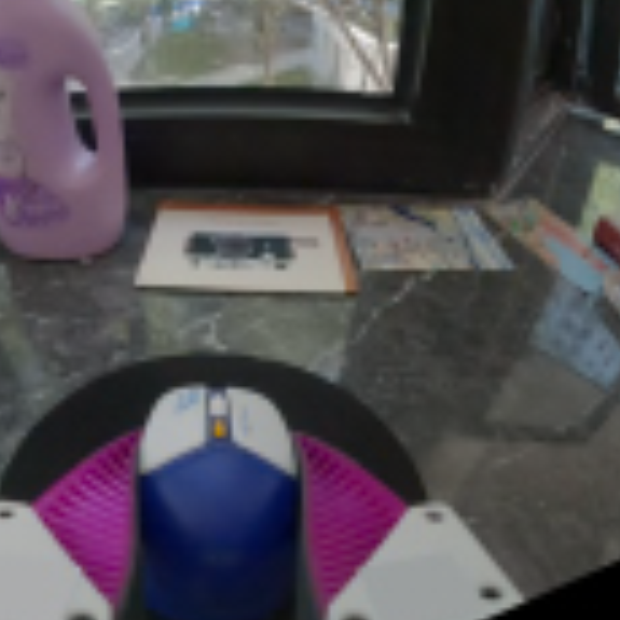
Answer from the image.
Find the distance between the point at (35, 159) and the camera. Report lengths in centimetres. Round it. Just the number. 28
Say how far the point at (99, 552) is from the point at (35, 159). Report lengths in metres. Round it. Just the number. 0.29
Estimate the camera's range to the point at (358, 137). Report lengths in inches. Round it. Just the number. 16
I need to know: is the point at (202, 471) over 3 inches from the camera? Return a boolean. true
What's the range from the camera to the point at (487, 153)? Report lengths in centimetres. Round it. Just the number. 44
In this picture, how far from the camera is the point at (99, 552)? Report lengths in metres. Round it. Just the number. 0.09
